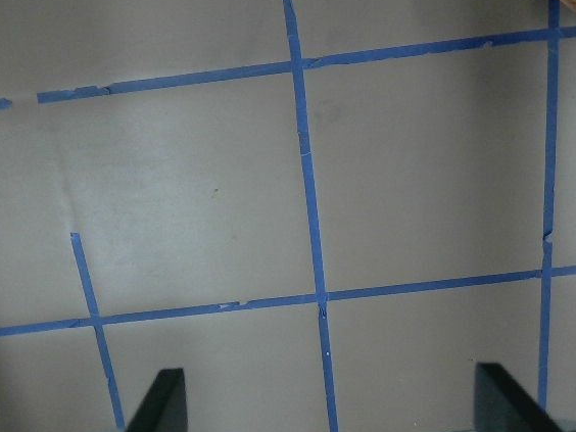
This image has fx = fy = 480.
Estimate the camera's range to the spot at pixel (307, 277). Use metres. Digits only.
Answer:
0.497
How far away does the spot at pixel (481, 92) sit from the point where this was shot? Use metres. Digits only.
Answer:
0.439
How far is the spot at pixel (48, 337) from where the picture was taken? Use metres. Digits only.
Answer:
0.524
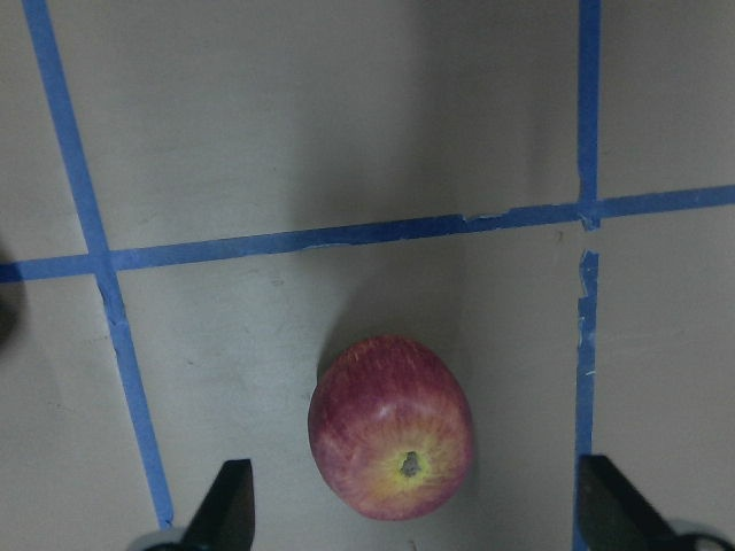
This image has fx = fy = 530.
Estimate the camera's range to the spot at pixel (412, 235). Use metres. Digits only.
Answer:
0.261
How far away does the spot at pixel (300, 122) sit from the point where this was shot? Use metres. Digits only.
Answer:
0.241
How far is the spot at pixel (257, 455) from where the picture was taken? Use metres. Digits only.
Answer:
0.292
